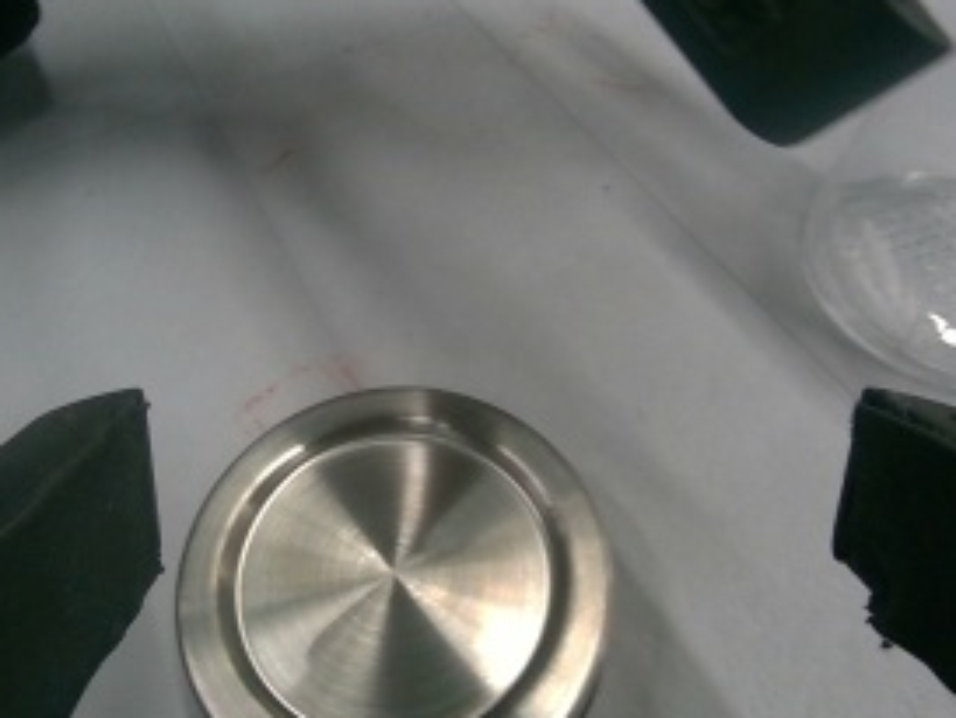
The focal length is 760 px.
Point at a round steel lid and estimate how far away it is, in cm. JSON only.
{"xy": [393, 569], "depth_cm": 12.6}
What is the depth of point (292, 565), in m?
0.13
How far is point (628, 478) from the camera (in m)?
0.15
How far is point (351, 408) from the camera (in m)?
0.14
